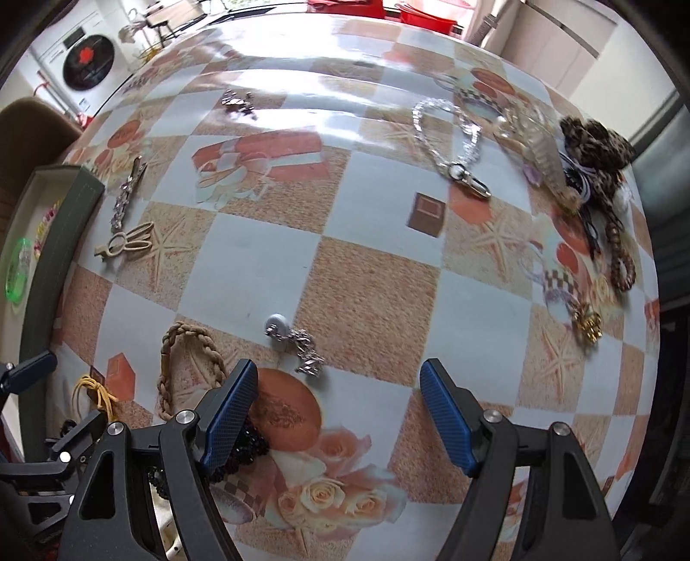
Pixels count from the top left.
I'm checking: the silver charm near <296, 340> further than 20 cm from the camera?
no

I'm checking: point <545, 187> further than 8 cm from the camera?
yes

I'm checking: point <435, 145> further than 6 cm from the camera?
yes

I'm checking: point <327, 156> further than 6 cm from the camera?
yes

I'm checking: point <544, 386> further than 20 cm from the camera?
no

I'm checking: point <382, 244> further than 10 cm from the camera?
yes

